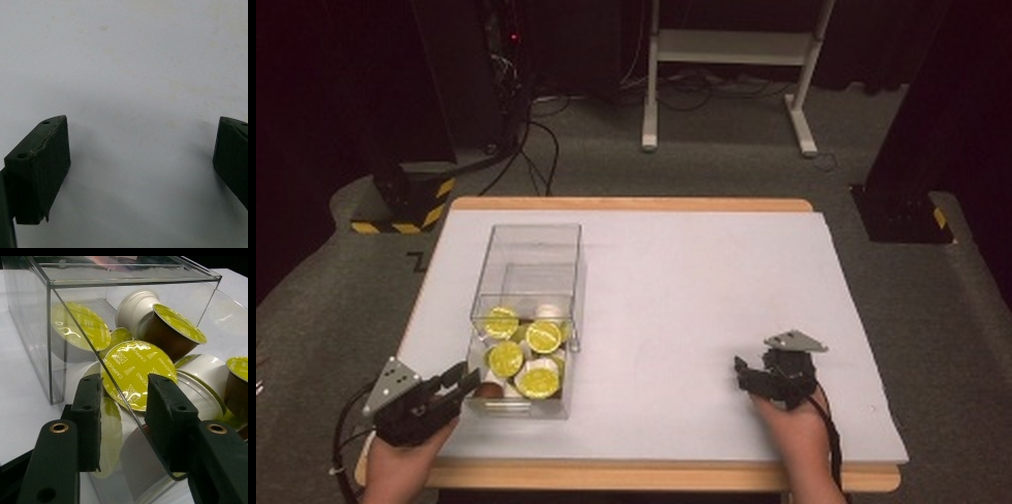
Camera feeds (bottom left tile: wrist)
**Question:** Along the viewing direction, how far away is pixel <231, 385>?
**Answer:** 14.3 centimeters

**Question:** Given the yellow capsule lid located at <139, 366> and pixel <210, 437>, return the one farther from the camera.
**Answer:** the yellow capsule lid located at <139, 366>

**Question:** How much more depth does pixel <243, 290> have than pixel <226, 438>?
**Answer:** 50.3 centimeters

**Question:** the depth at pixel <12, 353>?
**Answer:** 24.0 centimeters

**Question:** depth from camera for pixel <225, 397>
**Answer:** 15.4 centimeters

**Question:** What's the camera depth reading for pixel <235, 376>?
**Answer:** 14.1 centimeters

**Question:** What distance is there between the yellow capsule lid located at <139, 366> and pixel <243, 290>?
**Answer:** 53.9 centimeters

